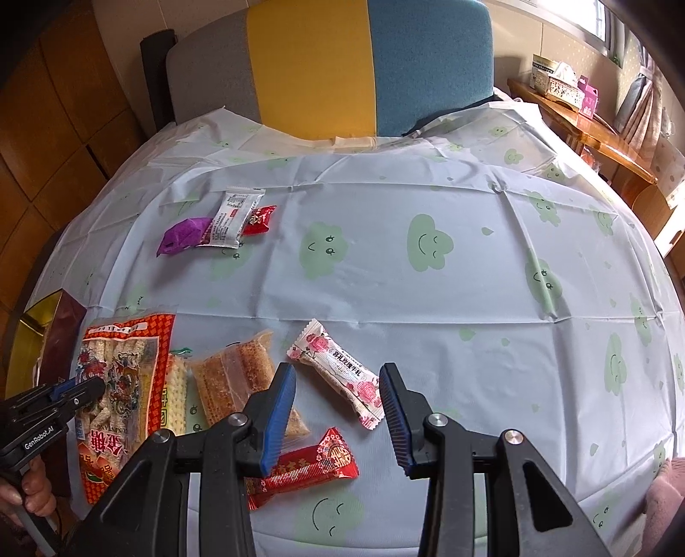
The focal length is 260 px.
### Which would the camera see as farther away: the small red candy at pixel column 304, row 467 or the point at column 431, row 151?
The point at column 431, row 151.

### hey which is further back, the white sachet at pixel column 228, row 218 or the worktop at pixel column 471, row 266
The white sachet.

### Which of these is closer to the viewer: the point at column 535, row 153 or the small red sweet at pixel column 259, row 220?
The small red sweet at pixel column 259, row 220.

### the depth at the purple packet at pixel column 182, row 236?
22.8 cm.

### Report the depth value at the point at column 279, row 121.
70.2 cm.

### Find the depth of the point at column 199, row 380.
16.5 cm.

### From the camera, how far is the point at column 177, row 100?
63.7 cm.

